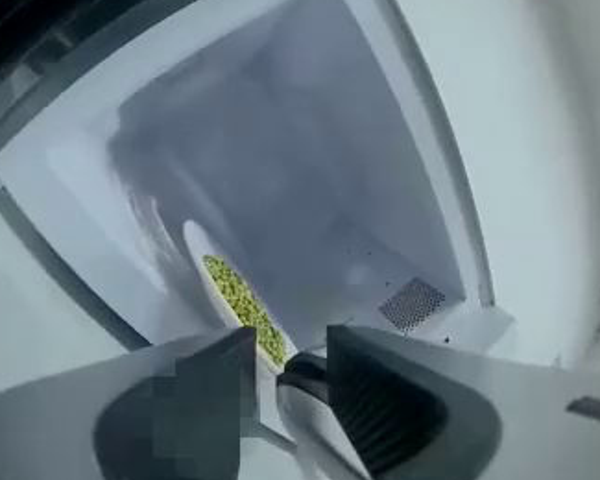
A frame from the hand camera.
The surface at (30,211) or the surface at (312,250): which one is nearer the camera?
The surface at (30,211)
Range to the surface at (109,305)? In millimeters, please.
138 mm
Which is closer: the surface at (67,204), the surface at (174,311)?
The surface at (67,204)
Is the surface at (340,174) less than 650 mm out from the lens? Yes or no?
Yes
